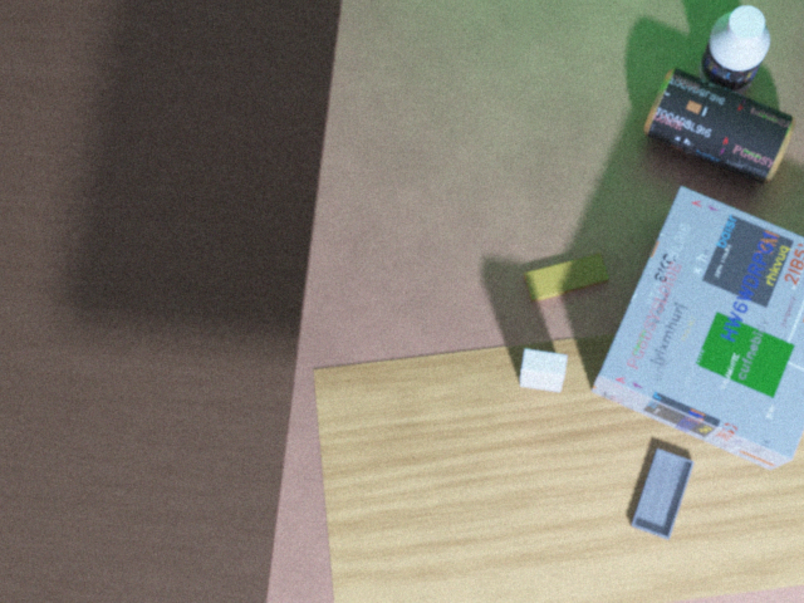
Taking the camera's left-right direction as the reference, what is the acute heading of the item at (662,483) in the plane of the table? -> 69°.
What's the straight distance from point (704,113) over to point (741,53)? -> 6 cm.
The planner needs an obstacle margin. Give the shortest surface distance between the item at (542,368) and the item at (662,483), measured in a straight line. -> 10 cm.
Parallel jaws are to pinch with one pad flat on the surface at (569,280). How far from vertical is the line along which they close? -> 0°.
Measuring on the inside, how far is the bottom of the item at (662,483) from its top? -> 1 cm.
